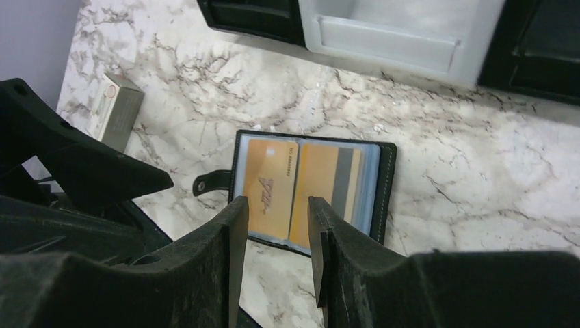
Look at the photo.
depth at point (x=229, y=285):
10 cm.
depth to point (x=169, y=149):
37 cm.
depth of point (x=520, y=22):
14 cm.
depth at point (x=131, y=57):
42 cm.
depth to point (x=295, y=68):
27 cm.
point (x=295, y=68)–point (x=535, y=198) distance:
20 cm.
